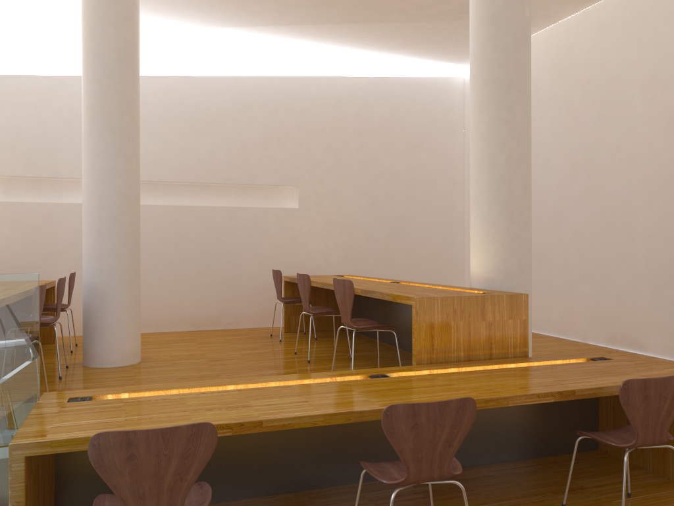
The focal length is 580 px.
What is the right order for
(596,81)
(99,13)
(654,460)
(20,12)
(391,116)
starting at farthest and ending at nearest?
(391,116) > (20,12) > (596,81) > (99,13) > (654,460)

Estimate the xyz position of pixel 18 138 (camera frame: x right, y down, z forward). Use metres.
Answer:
(-3.23, -1.16, 5.91)

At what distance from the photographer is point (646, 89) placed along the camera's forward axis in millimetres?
4864

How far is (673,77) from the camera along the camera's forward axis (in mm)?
4621

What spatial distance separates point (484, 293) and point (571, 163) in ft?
8.94

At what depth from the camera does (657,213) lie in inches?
188

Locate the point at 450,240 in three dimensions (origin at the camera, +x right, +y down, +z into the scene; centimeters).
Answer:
(146, -16, 751)

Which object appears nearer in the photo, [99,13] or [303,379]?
[303,379]

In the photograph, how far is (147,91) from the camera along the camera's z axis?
6.31 metres

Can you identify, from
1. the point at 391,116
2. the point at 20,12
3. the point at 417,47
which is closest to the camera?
the point at 20,12

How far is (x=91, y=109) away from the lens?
4.41 metres

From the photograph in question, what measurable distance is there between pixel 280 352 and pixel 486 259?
198 centimetres

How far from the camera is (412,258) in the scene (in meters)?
7.33

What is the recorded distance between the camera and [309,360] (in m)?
4.57

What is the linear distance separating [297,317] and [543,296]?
260 cm

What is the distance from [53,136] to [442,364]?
480cm

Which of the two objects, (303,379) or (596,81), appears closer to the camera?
(303,379)

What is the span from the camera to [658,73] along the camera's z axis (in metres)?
4.75

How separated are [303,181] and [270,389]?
441 centimetres

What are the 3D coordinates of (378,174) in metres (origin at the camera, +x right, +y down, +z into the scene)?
(0.51, -0.97, 7.18)

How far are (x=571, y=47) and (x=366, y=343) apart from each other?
3.51 metres

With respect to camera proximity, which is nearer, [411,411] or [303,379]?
[411,411]

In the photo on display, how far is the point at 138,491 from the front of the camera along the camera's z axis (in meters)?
1.83
